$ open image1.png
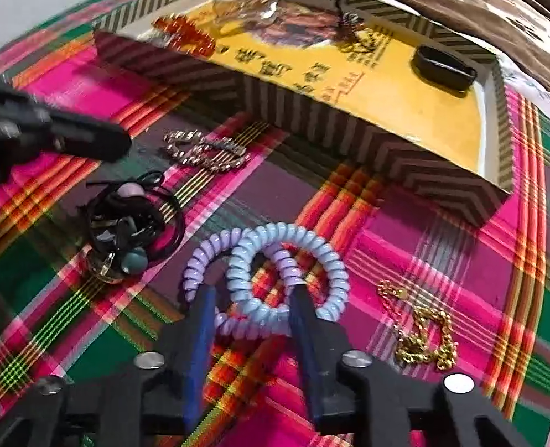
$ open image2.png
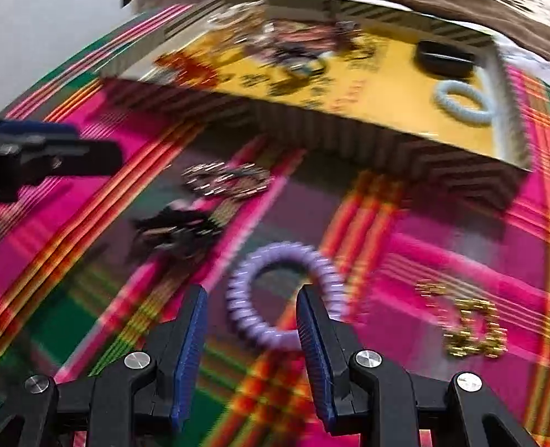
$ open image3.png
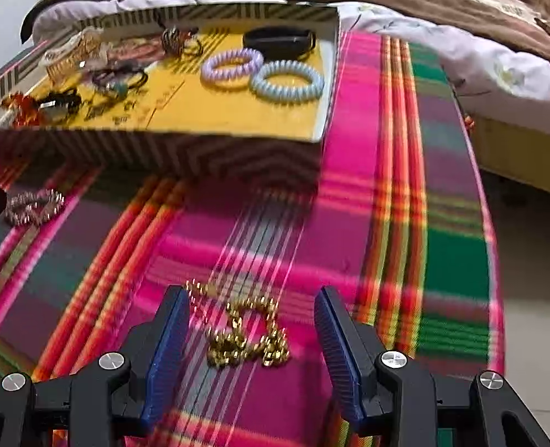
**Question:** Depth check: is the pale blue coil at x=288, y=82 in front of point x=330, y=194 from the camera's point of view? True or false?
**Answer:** False.

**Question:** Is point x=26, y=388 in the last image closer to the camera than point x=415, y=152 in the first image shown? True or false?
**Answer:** True.

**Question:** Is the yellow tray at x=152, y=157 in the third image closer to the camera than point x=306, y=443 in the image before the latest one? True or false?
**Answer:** False.

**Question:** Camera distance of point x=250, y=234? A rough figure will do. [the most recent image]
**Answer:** 17 centimeters.

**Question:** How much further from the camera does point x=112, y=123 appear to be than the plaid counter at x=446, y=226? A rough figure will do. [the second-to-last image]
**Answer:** 7 centimeters.

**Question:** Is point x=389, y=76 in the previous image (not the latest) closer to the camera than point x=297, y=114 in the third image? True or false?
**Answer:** False.

